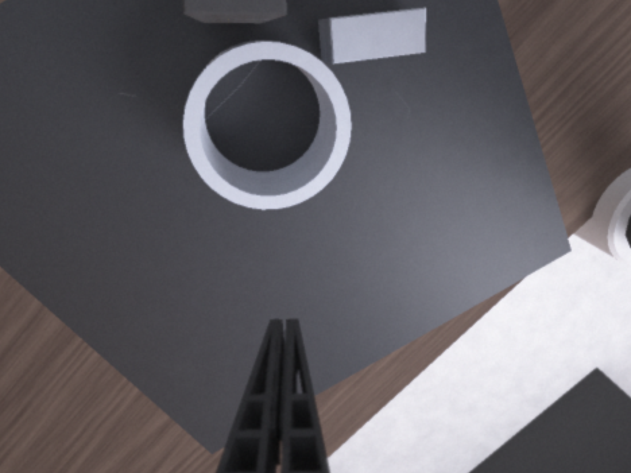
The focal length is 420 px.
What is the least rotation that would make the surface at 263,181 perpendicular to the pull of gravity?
approx. 90°

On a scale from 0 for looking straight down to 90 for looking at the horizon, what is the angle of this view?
approx. 29°

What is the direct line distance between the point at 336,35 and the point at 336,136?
approx. 5.5 cm

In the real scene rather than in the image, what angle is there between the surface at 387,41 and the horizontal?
approx. 0°

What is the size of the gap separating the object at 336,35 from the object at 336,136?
approx. 0.5 cm

